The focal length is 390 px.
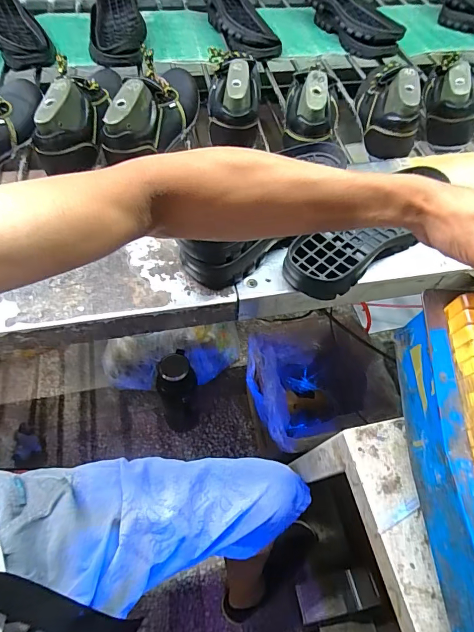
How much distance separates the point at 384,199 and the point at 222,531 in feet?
1.514

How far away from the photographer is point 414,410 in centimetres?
37.9

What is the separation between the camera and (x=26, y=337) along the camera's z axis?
0.457 meters

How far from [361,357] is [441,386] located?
644mm

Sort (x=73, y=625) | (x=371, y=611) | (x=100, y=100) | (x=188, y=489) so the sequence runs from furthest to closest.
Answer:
(x=371, y=611), (x=100, y=100), (x=188, y=489), (x=73, y=625)

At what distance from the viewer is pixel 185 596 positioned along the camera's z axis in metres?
0.891

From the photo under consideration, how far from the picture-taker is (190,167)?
12.55 inches

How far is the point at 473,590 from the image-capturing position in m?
0.294

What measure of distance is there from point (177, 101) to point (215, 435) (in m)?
0.827

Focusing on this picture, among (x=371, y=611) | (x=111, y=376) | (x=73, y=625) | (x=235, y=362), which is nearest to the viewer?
(x=73, y=625)

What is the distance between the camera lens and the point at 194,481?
54.8cm

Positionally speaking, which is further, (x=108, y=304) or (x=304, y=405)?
(x=304, y=405)

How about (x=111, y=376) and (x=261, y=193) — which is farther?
(x=111, y=376)

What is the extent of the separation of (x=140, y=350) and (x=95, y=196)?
748mm

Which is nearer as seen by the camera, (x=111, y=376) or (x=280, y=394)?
(x=280, y=394)

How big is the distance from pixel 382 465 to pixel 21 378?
105.2 cm

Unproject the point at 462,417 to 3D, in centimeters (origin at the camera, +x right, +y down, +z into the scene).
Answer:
(18.3, 8.2, 32.3)

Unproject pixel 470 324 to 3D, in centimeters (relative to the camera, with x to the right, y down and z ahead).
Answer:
(18.9, 0.6, 32.0)

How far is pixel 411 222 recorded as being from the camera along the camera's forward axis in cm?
32.4

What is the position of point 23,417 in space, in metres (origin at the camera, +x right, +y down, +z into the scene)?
(-0.584, 0.276, 1.084)

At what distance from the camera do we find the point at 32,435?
1.035 m

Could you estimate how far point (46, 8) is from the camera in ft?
3.222

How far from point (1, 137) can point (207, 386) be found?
77.8 centimetres
